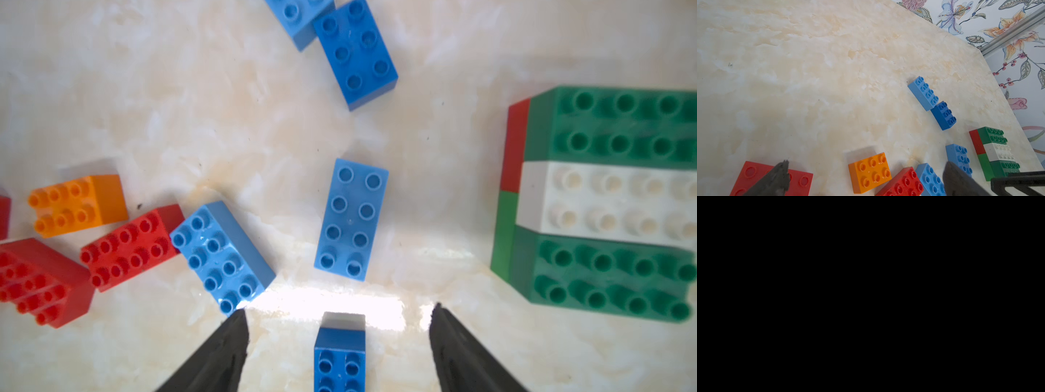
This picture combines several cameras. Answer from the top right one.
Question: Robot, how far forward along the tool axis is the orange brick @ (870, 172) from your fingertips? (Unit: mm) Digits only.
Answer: 63

